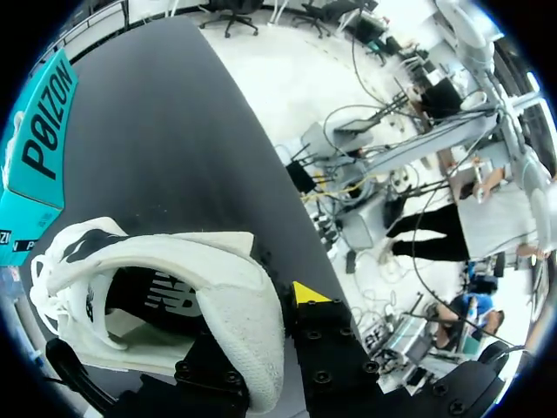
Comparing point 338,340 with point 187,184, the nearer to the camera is point 338,340.
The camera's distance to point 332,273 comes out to 29.3 cm.
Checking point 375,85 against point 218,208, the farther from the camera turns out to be point 375,85.
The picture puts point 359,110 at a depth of 158.0 cm.
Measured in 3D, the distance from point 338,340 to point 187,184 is 25.1 cm.
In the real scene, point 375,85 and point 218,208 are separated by 291.2 cm, point to point.
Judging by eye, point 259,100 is 117.4 cm from the camera.
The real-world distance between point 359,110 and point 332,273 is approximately 191.5 cm.
